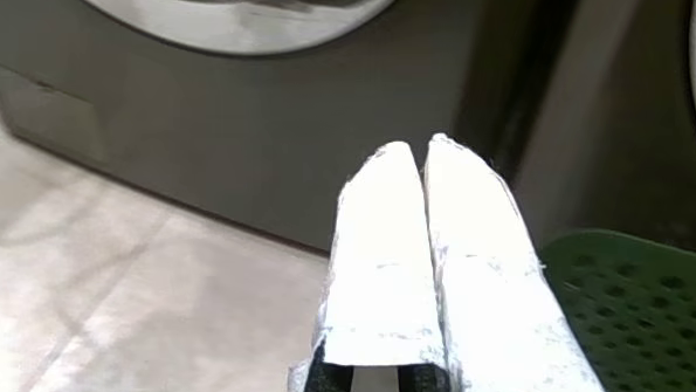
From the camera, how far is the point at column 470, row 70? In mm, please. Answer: Around 705 millimetres.
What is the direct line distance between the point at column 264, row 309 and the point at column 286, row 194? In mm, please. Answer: Around 145 millimetres.
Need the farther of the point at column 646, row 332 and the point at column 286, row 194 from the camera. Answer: The point at column 286, row 194.
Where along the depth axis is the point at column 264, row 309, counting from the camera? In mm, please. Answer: Around 937 millimetres.
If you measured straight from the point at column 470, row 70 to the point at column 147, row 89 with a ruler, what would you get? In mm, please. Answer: Around 382 millimetres.
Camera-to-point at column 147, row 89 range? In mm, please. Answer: Around 872 millimetres.
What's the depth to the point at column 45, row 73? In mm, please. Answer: Around 928 millimetres.
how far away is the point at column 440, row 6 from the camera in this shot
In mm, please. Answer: Around 664 millimetres.
